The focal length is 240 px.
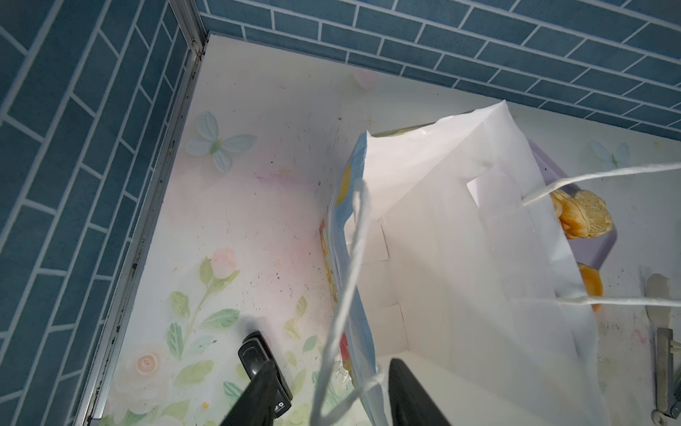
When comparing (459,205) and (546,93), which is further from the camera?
(546,93)

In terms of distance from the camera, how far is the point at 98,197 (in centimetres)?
33.5

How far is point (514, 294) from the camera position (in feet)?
0.545

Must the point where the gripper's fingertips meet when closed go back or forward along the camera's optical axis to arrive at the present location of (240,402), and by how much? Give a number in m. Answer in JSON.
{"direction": "back", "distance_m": 0.020}

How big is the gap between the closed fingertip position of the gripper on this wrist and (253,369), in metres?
0.271

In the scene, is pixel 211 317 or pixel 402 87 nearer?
pixel 211 317

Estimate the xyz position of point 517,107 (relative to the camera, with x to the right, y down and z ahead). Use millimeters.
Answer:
(415, -261, 533)

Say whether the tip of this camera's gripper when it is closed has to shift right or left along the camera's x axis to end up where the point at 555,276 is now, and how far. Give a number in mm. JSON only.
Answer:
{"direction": "right", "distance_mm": 135}

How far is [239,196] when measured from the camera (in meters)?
0.409

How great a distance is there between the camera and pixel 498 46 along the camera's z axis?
1.473ft

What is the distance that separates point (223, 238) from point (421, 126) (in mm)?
343

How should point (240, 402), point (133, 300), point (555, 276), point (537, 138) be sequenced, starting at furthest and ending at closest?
point (537, 138) → point (133, 300) → point (555, 276) → point (240, 402)

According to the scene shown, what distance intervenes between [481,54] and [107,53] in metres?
0.619

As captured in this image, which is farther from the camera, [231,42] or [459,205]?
[231,42]

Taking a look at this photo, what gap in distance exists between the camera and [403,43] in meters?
0.466

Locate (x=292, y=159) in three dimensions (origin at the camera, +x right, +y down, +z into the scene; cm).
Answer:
(-7.2, -12.3, 43.5)

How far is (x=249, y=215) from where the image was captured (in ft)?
1.322

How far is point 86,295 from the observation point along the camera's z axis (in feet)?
1.097

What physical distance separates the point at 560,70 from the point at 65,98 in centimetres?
80.6

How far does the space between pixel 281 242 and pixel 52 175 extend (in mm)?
280

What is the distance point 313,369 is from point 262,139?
0.374 meters

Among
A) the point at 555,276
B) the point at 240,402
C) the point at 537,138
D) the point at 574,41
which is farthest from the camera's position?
the point at 537,138

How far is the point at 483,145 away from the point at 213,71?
0.504 metres

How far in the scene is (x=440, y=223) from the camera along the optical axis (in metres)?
0.228

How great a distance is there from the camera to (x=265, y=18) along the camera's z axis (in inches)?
17.72

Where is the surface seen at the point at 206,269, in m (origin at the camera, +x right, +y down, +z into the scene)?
(-0.198, 0.053, 0.378)

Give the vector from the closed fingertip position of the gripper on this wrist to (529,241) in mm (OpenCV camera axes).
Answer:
(127, -46, 58)
